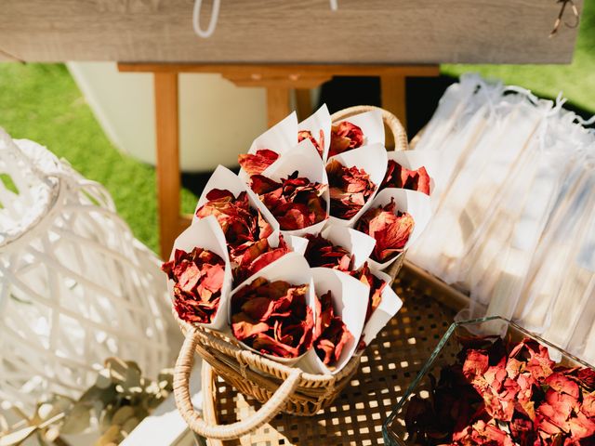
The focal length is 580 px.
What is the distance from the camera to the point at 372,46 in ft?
4.09

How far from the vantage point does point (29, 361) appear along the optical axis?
1.00m

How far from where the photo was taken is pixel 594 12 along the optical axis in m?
2.14

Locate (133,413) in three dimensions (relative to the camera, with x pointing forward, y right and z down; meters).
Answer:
(1.10, -0.31, 0.37)

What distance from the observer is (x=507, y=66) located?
208cm

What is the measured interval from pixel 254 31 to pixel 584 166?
0.72 meters

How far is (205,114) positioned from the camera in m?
1.72

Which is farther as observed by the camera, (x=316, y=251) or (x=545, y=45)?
(x=545, y=45)

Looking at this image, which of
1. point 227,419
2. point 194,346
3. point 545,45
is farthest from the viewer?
point 545,45

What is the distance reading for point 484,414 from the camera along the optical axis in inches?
29.7

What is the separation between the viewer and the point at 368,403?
0.93 m

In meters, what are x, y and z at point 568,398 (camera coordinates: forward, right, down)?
(0.74, 0.35, 0.23)

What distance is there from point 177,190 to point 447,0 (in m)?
0.82

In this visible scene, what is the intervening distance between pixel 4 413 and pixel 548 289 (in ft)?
3.30

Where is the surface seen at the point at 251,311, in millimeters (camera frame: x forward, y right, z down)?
(688, -55, 106)

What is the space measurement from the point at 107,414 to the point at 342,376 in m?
0.59

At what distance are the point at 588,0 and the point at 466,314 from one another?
1.71 m

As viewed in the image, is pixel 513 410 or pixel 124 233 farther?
pixel 124 233

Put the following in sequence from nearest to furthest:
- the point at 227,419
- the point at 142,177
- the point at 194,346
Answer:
the point at 194,346 → the point at 227,419 → the point at 142,177

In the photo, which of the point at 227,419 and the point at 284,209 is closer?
the point at 284,209

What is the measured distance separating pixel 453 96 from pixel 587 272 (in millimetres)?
480

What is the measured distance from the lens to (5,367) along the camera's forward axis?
3.45ft

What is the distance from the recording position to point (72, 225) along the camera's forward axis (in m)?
0.95
